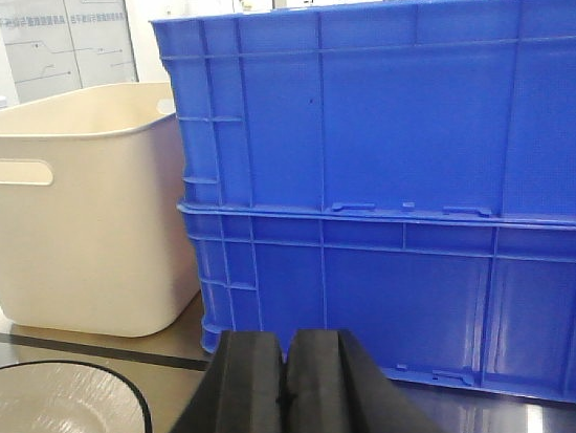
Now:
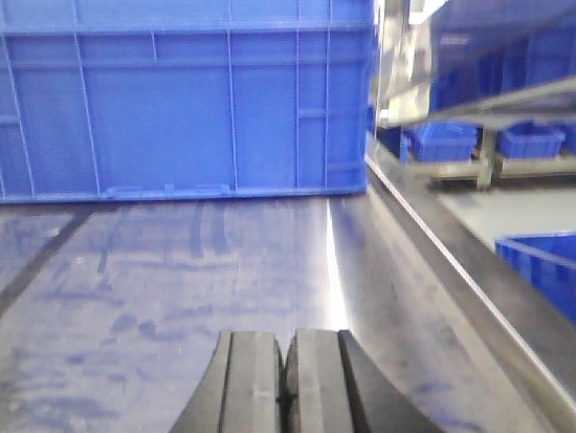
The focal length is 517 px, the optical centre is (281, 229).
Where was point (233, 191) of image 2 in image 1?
[478, 383]
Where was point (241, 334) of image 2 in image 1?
moved
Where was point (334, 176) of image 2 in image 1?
out of view
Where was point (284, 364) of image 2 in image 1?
on the gripper
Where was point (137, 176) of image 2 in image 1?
hidden
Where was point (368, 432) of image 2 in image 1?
on the gripper
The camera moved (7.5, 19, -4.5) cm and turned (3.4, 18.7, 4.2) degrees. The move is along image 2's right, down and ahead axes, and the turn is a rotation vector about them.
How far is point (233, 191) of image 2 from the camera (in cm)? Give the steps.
Match in image 1: (478, 383)
Lens distortion: small
Corrected for the turn = (478, 383) rotated by (-3.4, -18.7, -4.2) degrees = (313, 397)
Shift in y = 397 - 191 = 206 px
Pixels from centre = 397 - 229 = 168 px
Depth = (focal length × move down - pixels from centre × move ahead) / shift = (517 × 19 - 168 × (-4.5)) / 206 = (9823 - (-756)) / 206 = 10579 / 206 = 51.4 cm
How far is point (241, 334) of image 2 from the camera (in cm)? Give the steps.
Match in image 1: it moved, so can't triangulate
Depth ≈ 11.0 cm
